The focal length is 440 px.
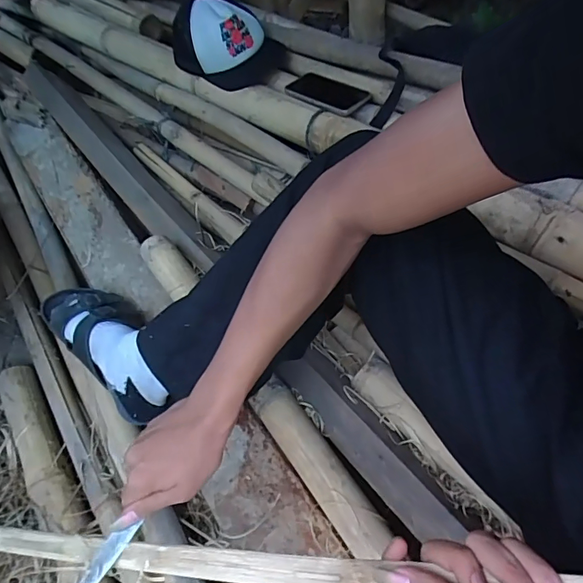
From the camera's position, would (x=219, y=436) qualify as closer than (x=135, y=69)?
Yes

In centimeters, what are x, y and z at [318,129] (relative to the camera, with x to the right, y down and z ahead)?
(4.9, -29.0, 78.4)

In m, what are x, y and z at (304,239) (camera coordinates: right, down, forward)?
(0.011, -0.042, 0.357)

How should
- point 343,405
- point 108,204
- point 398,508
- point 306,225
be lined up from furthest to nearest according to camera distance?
point 108,204 → point 343,405 → point 398,508 → point 306,225

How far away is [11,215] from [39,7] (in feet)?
2.441

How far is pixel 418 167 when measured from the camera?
0.286 meters

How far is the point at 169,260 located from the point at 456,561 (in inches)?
20.95

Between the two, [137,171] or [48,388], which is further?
[137,171]

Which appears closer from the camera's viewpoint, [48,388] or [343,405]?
[343,405]

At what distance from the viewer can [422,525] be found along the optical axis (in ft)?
1.598

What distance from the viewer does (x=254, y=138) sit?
0.844 m

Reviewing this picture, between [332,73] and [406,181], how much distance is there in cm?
64.6

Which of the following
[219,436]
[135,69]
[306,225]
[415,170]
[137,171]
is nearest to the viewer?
[415,170]

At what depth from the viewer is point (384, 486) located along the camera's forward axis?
518mm

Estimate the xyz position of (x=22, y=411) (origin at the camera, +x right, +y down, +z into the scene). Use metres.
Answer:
(-0.496, 0.220, 0.817)

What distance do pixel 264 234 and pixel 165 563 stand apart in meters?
0.337

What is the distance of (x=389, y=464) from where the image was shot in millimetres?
517

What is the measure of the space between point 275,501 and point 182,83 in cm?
87.5

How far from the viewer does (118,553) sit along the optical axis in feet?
1.307

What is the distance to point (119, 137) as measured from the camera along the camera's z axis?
102.1 cm

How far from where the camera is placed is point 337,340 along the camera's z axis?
70.9 cm

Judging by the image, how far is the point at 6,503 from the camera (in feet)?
2.421

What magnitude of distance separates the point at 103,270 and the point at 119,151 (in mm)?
297
